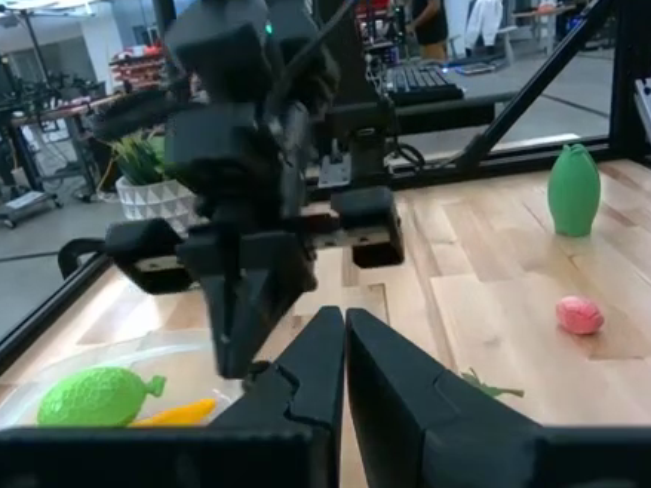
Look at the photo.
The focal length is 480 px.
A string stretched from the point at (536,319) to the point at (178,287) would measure 279 millimeters.
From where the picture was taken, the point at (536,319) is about 393 millimeters away.
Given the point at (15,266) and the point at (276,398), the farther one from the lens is the point at (15,266).
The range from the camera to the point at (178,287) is 327 millimeters.
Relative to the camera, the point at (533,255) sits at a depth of 489 millimeters.
